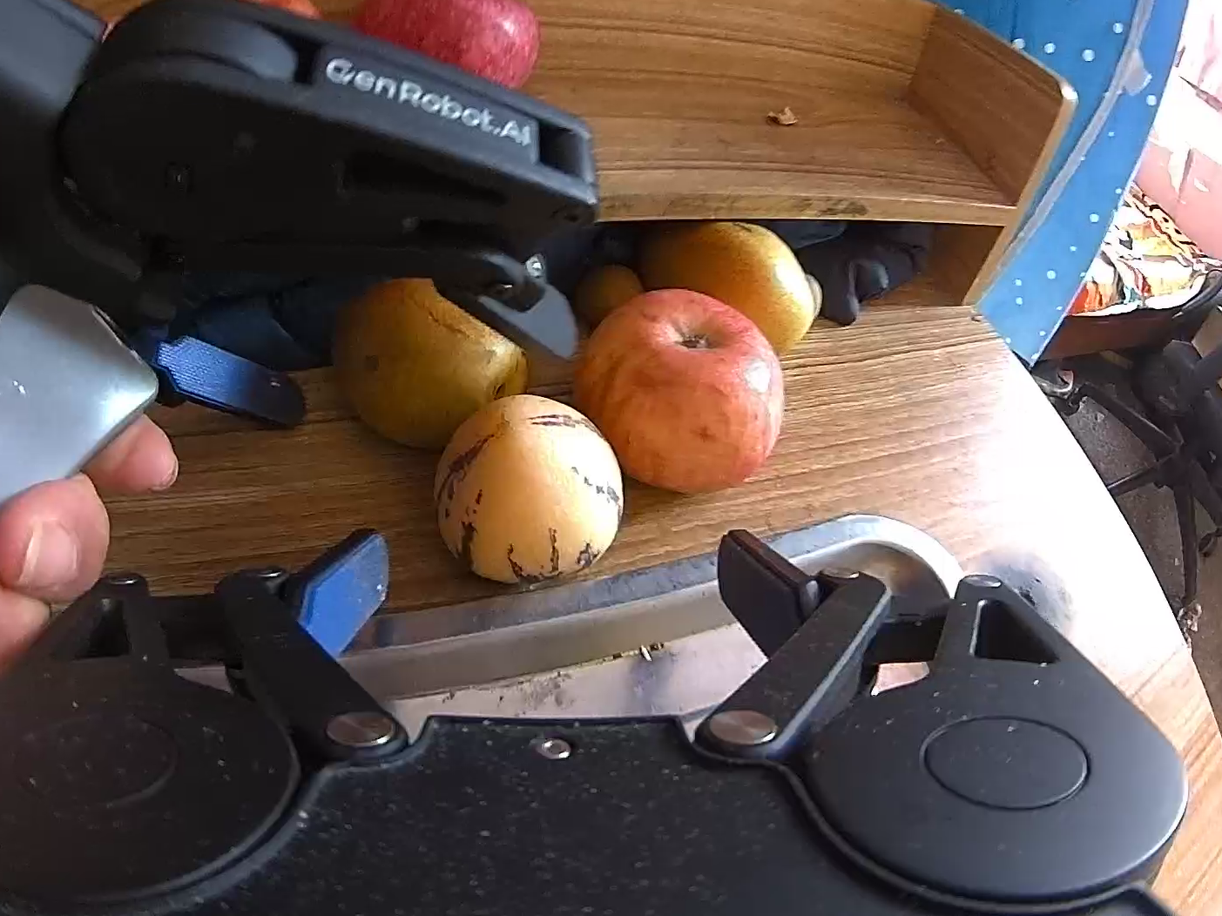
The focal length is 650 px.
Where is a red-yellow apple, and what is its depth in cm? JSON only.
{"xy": [678, 379], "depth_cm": 17.9}
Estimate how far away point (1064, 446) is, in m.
0.24
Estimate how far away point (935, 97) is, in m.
0.29
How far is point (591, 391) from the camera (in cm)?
19.4
